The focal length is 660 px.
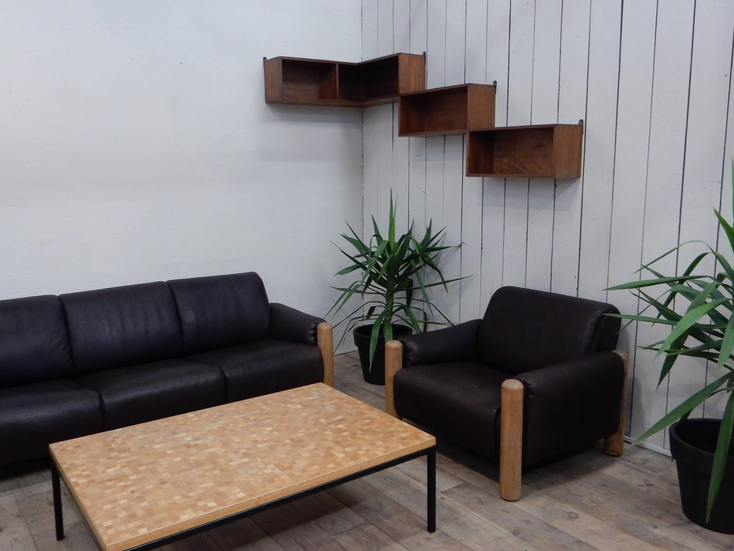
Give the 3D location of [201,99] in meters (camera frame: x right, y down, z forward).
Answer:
(-1.05, -1.11, 4.12)

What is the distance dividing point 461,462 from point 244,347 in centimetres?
142

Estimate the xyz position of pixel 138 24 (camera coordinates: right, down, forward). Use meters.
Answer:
(-1.36, -1.49, 3.84)

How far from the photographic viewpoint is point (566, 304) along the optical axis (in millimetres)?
3347

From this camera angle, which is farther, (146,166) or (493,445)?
(146,166)

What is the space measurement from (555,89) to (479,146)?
514 mm

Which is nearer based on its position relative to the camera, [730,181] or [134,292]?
[730,181]

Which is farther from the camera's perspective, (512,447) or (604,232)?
(604,232)

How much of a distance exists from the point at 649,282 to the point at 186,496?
191 cm

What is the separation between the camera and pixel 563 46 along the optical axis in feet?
11.5

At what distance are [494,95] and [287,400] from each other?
7.06ft

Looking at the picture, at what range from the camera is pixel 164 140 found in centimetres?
401

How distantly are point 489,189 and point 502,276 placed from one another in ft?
1.74

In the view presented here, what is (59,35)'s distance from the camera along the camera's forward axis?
3589 mm

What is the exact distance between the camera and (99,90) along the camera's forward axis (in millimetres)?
3756

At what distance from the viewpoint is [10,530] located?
2.64 meters

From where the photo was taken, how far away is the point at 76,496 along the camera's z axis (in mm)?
2158

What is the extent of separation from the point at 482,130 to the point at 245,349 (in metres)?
1.84

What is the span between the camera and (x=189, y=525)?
6.61 feet

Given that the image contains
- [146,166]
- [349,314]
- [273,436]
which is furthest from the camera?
[349,314]

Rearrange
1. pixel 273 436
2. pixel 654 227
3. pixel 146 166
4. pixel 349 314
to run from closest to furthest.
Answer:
pixel 273 436 → pixel 654 227 → pixel 146 166 → pixel 349 314

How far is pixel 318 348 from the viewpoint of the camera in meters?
3.84

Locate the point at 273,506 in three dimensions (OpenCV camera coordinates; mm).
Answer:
(-309, 757, 2178)
